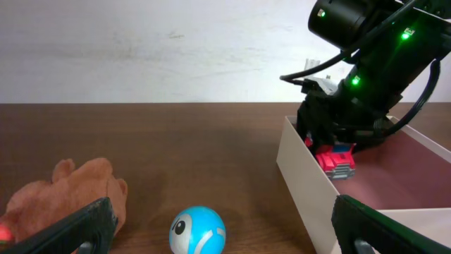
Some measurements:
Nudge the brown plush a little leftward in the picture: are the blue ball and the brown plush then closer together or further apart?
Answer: Further apart
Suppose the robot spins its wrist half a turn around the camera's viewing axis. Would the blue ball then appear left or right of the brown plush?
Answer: Left
